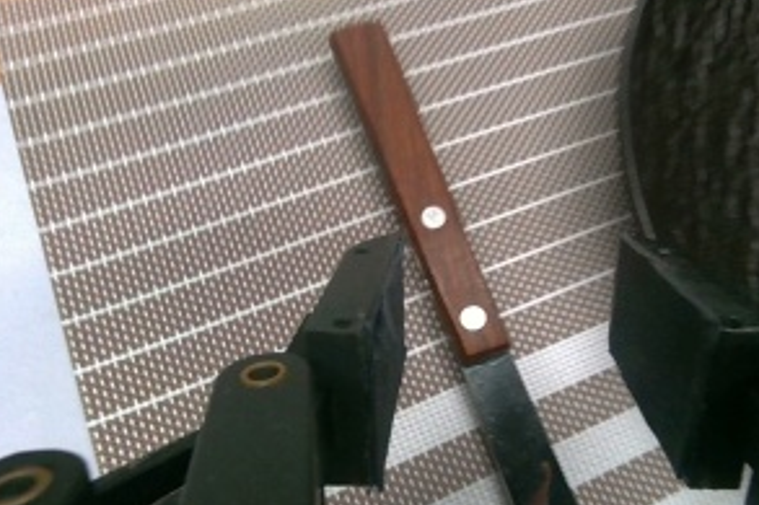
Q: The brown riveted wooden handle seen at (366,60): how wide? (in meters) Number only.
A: 0.014
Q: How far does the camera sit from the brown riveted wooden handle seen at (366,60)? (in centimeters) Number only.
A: 15.2
